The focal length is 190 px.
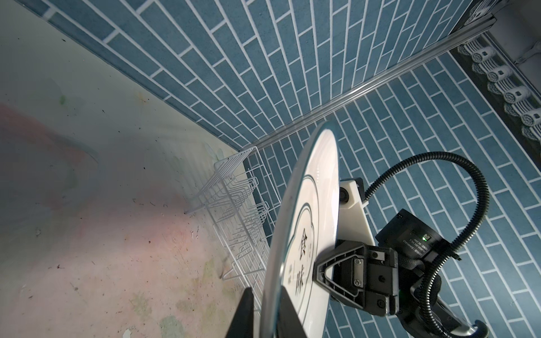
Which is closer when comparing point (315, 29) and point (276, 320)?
point (276, 320)

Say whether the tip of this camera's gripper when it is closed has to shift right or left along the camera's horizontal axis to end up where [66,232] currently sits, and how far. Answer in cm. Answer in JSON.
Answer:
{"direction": "left", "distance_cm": 20.9}

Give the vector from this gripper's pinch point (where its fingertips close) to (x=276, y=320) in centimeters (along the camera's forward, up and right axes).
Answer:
(-2.4, 0.4, 0.6)

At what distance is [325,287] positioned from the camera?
7.06 inches

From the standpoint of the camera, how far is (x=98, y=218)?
23.4 cm

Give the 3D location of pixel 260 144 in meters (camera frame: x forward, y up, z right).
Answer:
(0.838, 0.166, -0.014)

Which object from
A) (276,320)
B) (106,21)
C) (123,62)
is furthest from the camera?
(123,62)

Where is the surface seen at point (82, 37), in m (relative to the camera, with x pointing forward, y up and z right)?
(0.316, 0.230, -0.301)

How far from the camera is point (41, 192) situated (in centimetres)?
19.5

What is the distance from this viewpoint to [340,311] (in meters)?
0.673

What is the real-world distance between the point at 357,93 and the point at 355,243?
71.0 centimetres

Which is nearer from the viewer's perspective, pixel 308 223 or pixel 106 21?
pixel 308 223

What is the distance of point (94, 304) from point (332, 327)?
732 mm

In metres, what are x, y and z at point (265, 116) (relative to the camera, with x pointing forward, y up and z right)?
(0.701, 0.234, 0.007)

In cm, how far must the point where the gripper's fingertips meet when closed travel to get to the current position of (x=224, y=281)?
35.3

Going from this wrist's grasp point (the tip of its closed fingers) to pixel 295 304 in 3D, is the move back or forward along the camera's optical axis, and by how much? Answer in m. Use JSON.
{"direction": "forward", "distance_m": 0.032}

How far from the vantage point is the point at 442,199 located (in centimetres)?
61.4

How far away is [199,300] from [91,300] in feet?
0.534

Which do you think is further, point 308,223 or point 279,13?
point 279,13

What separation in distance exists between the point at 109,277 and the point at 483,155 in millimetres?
967

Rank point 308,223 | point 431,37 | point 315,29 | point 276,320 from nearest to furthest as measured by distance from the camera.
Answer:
1. point 276,320
2. point 308,223
3. point 315,29
4. point 431,37

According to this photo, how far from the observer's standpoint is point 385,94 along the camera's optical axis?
716mm

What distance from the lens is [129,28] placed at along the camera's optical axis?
1.076 feet

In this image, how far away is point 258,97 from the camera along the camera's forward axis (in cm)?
59.5

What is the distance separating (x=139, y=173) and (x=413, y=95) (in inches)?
34.75

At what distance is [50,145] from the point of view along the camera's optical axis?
0.712ft

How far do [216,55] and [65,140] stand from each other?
321 millimetres
